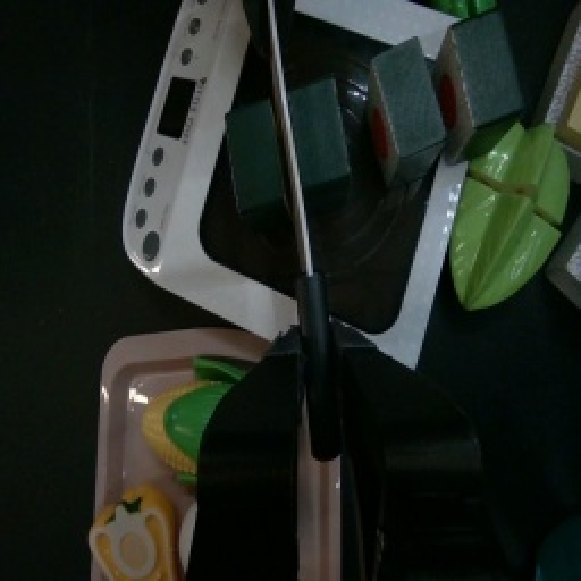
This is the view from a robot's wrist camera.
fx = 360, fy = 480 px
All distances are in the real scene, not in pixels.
how far is it the spot at (x=85, y=178) to the spot at (x=137, y=216)
Around 69 millimetres, point to point.
how far is it the spot at (x=14, y=150) to the spot at (x=405, y=209)
Around 272 millimetres, point to point.
how far is it the spot at (x=78, y=46) to the spot at (x=455, y=121)
Around 259 millimetres, point to point.
please estimate depth for the spot at (x=405, y=209)
The spot at (x=405, y=209) sits about 197 millimetres away.
Less than 200 millimetres from the camera: is that where the spot at (x=85, y=178) is?
no
the depth at the spot at (x=137, y=216)?
About 211 millimetres.
How far away from the viewer does the spot at (x=78, y=46) sit?
Roughly 256 millimetres.
